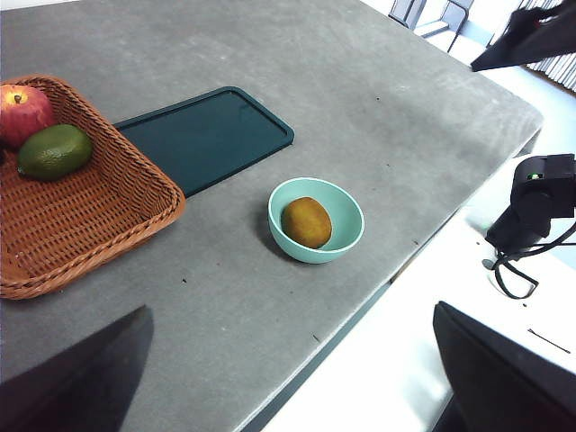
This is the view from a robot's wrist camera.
If the golden fruit located at (x=306, y=222) were packed so it is in the same image column as the green fruit located at (x=55, y=150), would that mean pushing it right?
A: no
B: yes
A

If you nudge a selection box from the golden fruit located at (x=306, y=222) to the green fruit located at (x=55, y=150) on this image using arrow keys, do you press right or left?
A: left
B: right
A

Suppose someone pokes the wicker basket located at (x=82, y=215) so it slides right in the picture; does it go toward the centre or away from the centre of the frame?
A: toward the centre
B: away from the centre
A

